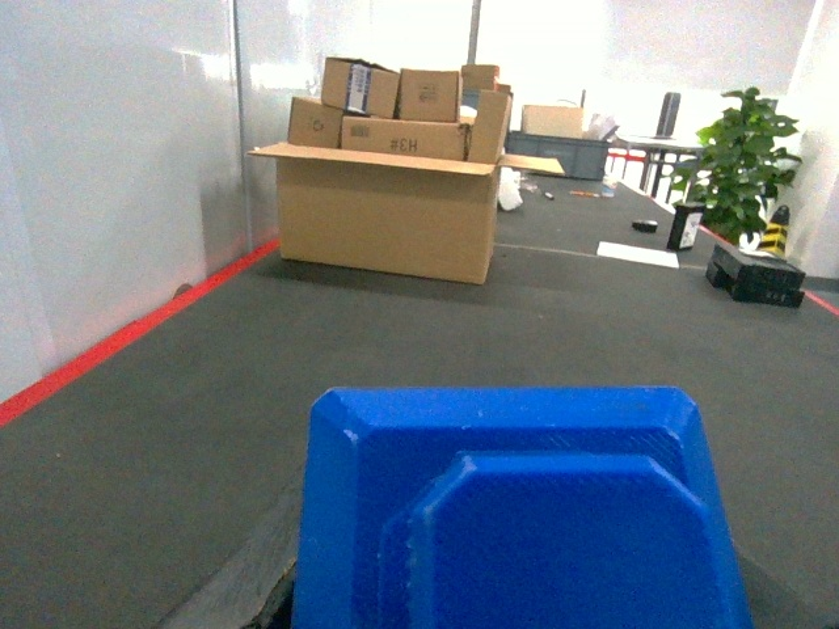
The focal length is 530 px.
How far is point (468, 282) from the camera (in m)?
1.14
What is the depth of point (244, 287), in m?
1.03
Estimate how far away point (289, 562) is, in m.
0.07
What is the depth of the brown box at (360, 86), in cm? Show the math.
Actual span ≈ 14.9 cm
Endpoints: (323, 81), (397, 92)
Apparent span = √((397 − 323)² + (92 − 81)²) = 75 px
Depth = focal length × actual span ÷ apparent span = 530 × 14.9 ÷ 75 = 105.3 cm
